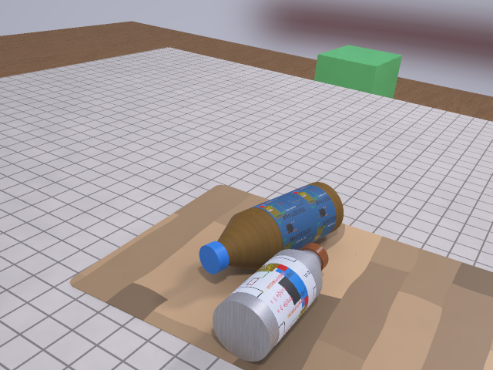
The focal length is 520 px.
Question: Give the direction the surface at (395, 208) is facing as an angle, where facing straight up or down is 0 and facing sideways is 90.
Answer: 0 deg

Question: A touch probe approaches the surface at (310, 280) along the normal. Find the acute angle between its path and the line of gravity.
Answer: 56 deg

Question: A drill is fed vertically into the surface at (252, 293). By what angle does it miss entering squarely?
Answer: 4 deg

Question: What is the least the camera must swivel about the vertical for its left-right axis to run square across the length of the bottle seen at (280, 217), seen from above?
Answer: 42 deg

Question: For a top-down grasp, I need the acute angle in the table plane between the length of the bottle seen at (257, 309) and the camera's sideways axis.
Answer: 58 deg

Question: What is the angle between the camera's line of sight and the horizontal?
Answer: 26 deg

